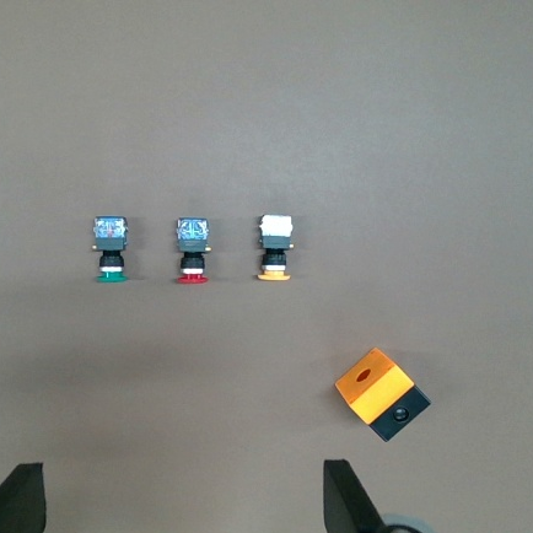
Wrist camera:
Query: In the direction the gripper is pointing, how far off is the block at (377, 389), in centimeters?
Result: 37 cm
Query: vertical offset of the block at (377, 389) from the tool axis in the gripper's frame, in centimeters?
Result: 9 cm down
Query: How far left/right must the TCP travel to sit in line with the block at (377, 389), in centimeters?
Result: 20 cm to the right
